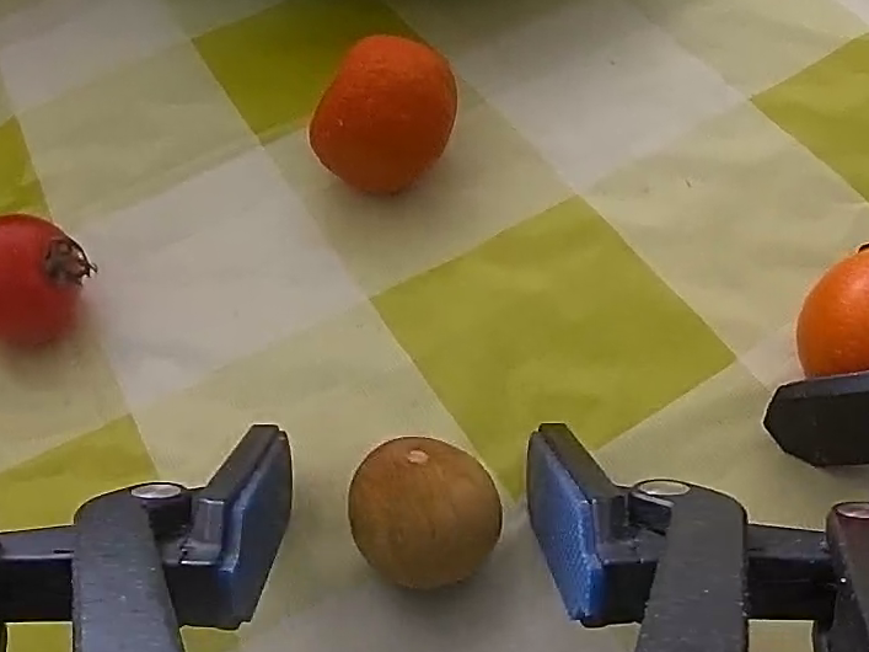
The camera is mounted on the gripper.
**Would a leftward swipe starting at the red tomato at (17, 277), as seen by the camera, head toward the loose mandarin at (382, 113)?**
No.

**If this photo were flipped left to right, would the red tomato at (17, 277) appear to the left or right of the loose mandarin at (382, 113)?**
Right.

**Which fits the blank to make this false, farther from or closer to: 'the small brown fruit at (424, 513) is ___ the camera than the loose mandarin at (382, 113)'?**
Farther from.

